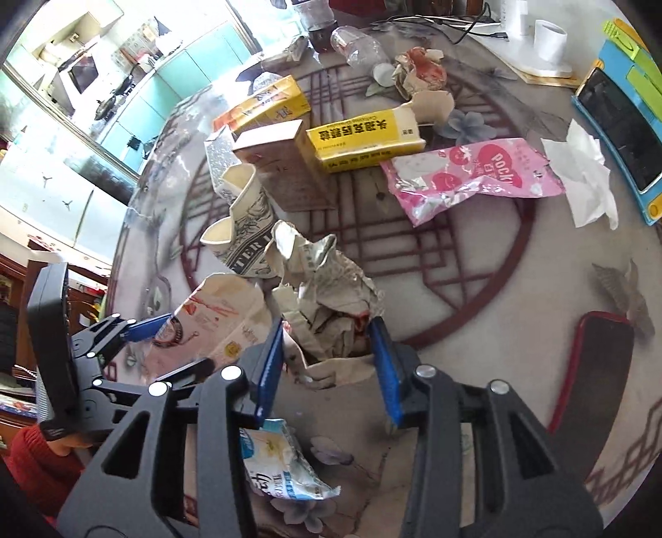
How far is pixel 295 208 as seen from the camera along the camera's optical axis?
24.0cm

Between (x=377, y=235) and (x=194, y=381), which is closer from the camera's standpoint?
(x=194, y=381)

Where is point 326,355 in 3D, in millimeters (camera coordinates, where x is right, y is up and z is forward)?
(-1, -43, 108)

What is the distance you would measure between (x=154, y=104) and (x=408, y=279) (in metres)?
2.789

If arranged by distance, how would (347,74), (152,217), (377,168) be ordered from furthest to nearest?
(152,217) → (347,74) → (377,168)

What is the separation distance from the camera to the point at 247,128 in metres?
0.285

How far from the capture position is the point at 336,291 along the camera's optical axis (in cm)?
11.5

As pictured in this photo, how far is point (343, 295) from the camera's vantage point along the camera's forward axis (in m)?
0.116

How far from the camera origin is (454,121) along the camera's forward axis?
0.225 meters

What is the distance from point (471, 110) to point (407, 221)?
17.2 cm

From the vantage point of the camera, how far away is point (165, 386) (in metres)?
0.063

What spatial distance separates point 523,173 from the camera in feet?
0.537

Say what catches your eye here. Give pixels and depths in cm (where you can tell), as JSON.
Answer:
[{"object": "red phone", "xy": [592, 373]}, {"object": "crumpled brown paper wad", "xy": [327, 306], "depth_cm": 11.2}]

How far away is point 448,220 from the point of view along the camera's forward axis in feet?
0.634

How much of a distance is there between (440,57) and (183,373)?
413 mm

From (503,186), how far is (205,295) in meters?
0.253

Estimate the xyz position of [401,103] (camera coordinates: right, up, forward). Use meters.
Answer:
(0.086, 0.188, 0.257)

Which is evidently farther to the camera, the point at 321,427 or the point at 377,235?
the point at 377,235
